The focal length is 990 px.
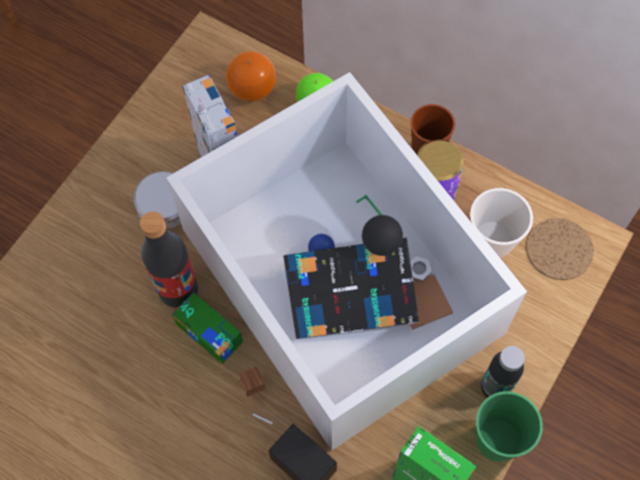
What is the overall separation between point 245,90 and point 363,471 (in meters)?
0.602

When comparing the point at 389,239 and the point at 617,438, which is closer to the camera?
the point at 389,239

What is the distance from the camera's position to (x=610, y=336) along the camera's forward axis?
233.0 cm

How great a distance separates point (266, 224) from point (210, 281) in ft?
0.398

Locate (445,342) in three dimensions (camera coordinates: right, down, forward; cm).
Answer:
(15.7, 12.8, 124.4)

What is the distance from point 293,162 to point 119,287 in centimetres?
31.8

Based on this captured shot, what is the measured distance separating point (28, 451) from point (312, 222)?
0.519m

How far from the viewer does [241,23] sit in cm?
270.1

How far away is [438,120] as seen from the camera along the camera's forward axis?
1.490m

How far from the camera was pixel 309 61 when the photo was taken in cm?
227.4

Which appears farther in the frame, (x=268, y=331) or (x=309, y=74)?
(x=309, y=74)

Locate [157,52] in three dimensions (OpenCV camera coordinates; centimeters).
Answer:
(-43.5, -50.2, 266.5)

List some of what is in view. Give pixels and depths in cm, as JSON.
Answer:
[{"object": "bottle", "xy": [503, 371], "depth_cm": 128.5}, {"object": "cube", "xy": [252, 381], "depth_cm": 137.3}]

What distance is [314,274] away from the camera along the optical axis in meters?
1.403

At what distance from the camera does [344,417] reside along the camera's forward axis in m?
1.233

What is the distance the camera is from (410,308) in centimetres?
139.8

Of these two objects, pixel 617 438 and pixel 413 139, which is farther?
pixel 617 438

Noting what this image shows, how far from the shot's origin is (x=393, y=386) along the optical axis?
1257 millimetres
